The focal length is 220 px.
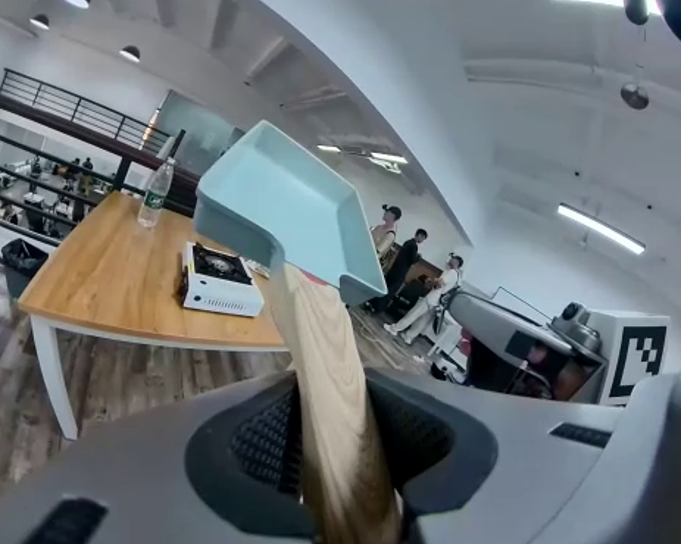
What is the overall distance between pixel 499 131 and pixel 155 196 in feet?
12.29

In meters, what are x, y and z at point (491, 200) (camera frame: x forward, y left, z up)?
(3.603, -2.841, 1.301)

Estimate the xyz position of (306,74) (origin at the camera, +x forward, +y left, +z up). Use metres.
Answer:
(3.597, 0.662, 4.091)

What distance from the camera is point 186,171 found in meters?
1.13

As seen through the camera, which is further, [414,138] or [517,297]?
[517,297]

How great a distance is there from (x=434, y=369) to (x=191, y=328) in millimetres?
3386

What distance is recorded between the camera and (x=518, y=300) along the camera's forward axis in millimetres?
3266

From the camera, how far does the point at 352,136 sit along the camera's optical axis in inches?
205.56

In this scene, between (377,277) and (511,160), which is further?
(511,160)

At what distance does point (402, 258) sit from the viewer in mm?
3754

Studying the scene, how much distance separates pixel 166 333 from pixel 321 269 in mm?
521

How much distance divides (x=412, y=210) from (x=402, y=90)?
3.65m

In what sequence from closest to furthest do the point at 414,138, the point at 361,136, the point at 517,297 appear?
1. the point at 414,138
2. the point at 517,297
3. the point at 361,136

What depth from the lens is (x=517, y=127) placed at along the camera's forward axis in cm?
209.0

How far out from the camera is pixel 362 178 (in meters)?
5.96

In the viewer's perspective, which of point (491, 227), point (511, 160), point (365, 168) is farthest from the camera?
point (365, 168)

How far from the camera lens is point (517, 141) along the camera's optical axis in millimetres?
2322

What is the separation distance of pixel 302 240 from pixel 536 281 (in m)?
4.52

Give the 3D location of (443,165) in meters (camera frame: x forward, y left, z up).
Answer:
(2.350, -1.232, 1.252)

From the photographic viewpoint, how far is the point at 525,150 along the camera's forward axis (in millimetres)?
2351

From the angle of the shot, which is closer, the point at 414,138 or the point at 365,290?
the point at 365,290

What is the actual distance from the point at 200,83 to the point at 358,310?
652.0 centimetres

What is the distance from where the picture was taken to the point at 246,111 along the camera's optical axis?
193.12 inches
